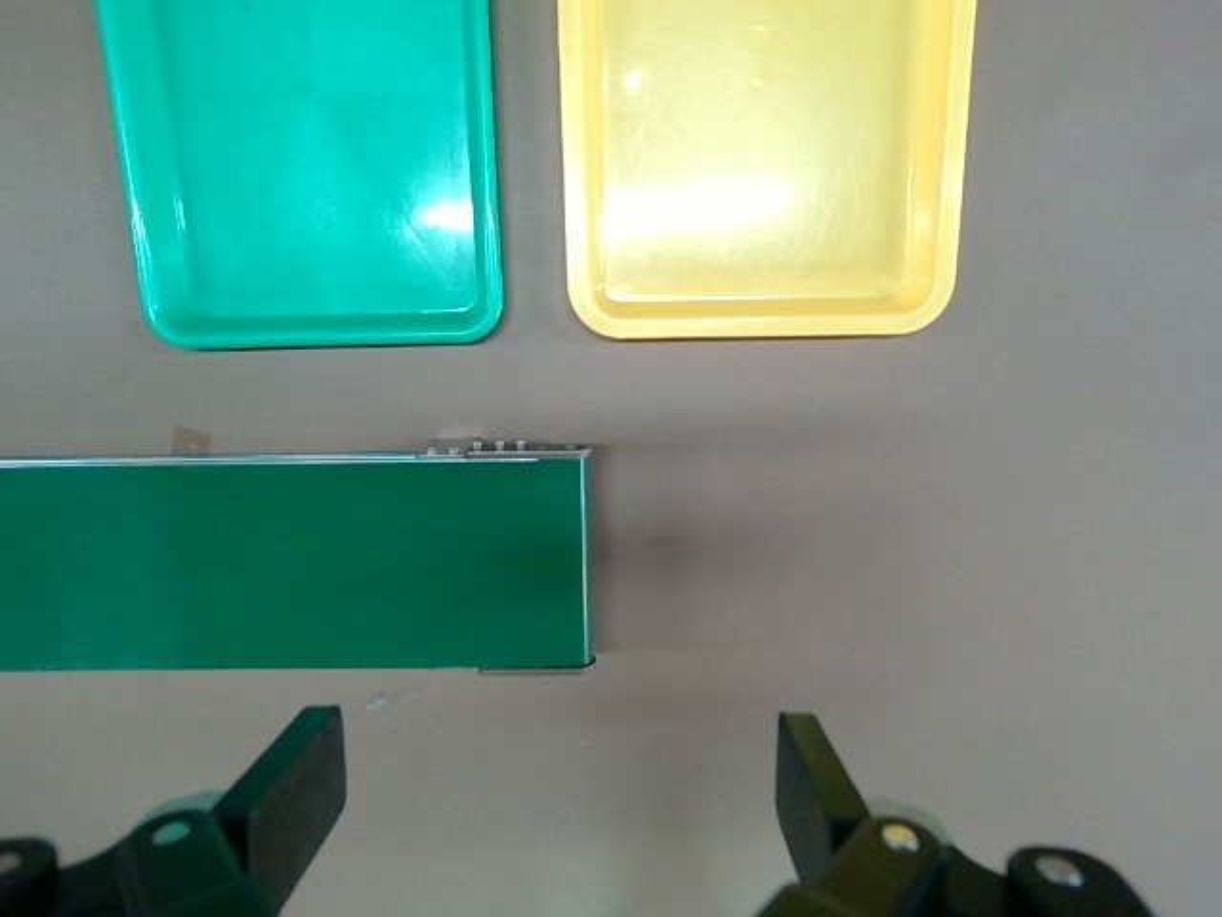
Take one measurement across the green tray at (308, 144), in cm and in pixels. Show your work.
Real size ≈ 25.2 cm
Edge pixels: (123, 175), (495, 166)
Size in pixels = sqrt((495 - 123)^2 + (175 - 166)^2) = 372 px
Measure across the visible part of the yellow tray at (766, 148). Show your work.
Real size ≈ 26.4 cm
Edge pixels: (566, 169), (963, 169)
Size in pixels = 963 - 566 = 397 px
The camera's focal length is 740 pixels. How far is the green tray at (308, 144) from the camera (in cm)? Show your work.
Distance = focal length * real size / size in pixels = 740 * 25.2 / 372 = 50.1 cm
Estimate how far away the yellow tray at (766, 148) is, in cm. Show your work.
Distance = focal length * real size / size in pixels = 740 * 26.4 / 397 = 49.2 cm
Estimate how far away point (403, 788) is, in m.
0.622
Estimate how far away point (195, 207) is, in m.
0.522
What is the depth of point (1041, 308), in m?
0.532
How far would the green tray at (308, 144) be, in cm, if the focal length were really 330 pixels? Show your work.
Distance = focal length * real size / size in pixels = 330 * 25.2 / 372 = 22.4 cm
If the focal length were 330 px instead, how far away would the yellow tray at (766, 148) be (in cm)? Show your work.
Distance = focal length * real size / size in pixels = 330 * 26.4 / 397 = 21.9 cm
